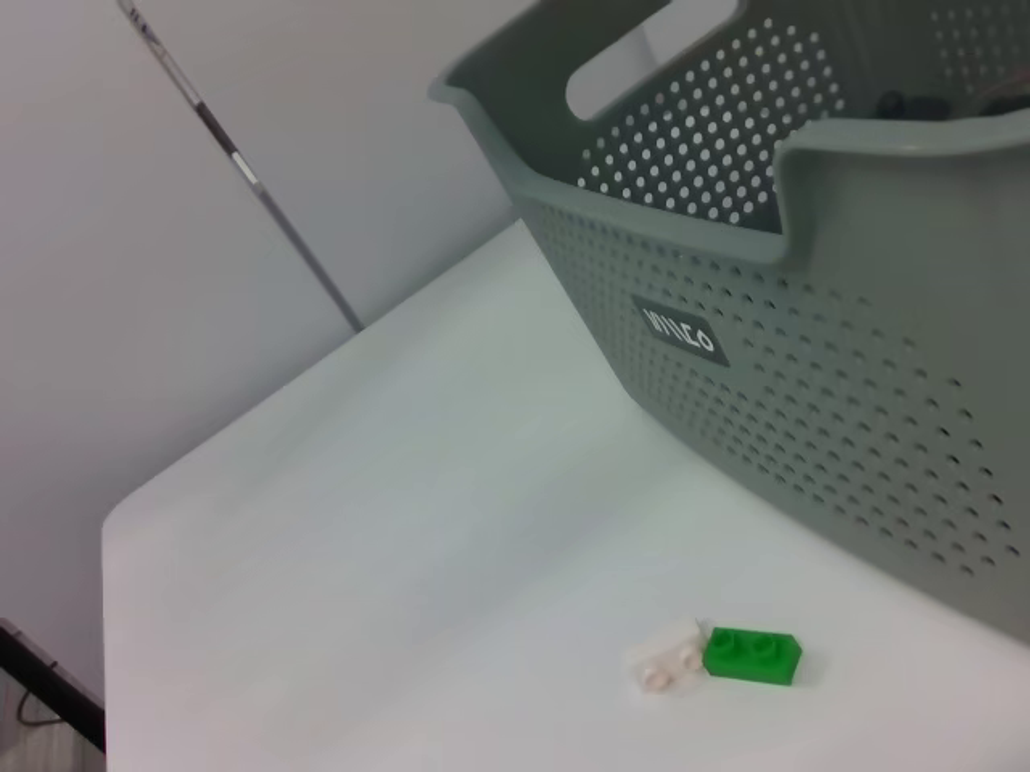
Prompt: Verify: width of the small green block > 0.03 metres? Reply YES or NO.
Response: NO

Prompt: How long is the small green block physically?
Response: around 0.032 metres

Prompt: From this vantage point, how far off is the small green block?
Response: 0.349 metres, roughly.

